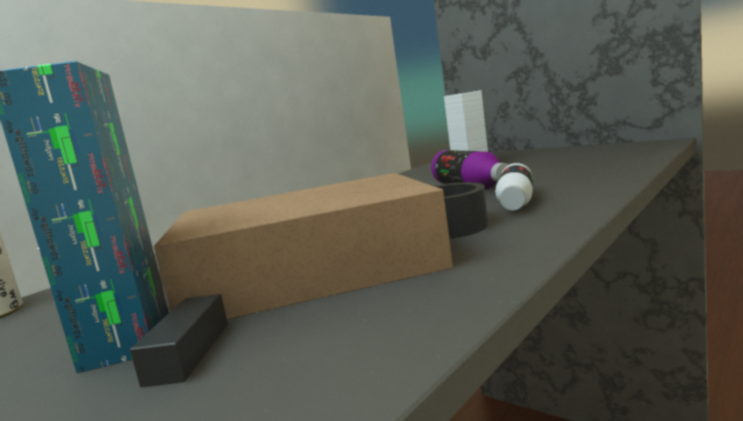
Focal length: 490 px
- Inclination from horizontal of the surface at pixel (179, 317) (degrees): 0
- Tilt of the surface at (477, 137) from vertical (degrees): 0
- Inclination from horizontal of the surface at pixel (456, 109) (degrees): 90
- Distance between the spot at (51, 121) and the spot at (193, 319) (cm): 16.9
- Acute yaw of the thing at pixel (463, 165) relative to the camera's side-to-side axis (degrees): 69
